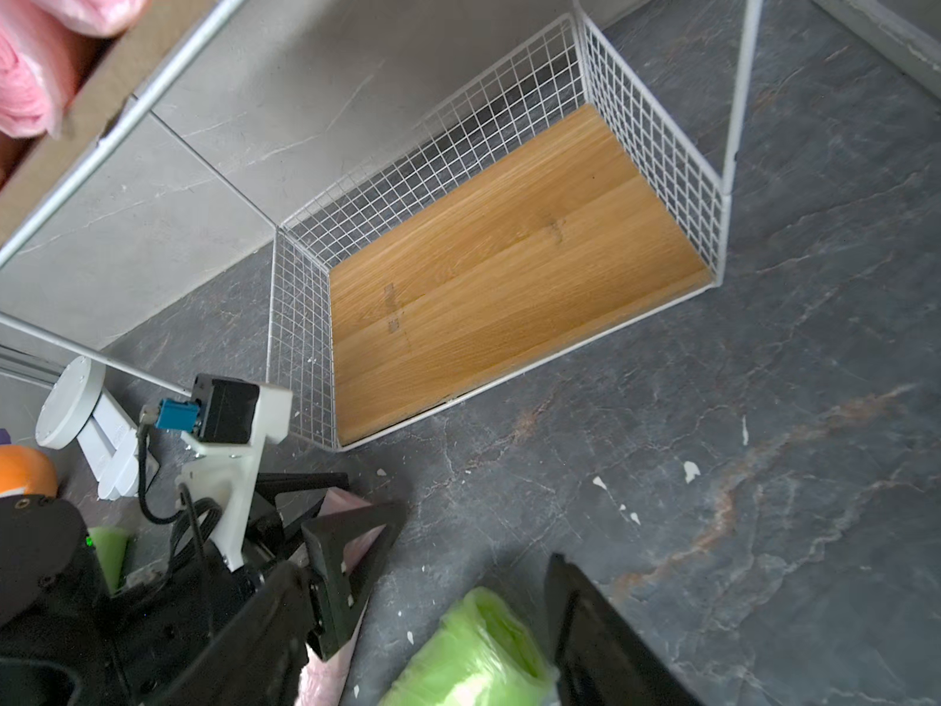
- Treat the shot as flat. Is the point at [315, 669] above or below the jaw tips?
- below
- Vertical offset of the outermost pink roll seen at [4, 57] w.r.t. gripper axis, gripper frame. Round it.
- 11 centimetres up
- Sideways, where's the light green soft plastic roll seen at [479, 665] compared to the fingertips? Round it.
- 2 centimetres right
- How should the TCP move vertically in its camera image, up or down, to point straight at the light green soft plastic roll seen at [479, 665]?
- down
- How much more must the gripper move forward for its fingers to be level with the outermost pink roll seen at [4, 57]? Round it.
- roughly 7 centimetres
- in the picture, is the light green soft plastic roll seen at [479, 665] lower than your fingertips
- yes
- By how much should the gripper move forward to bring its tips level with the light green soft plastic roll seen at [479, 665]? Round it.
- roughly 5 centimetres
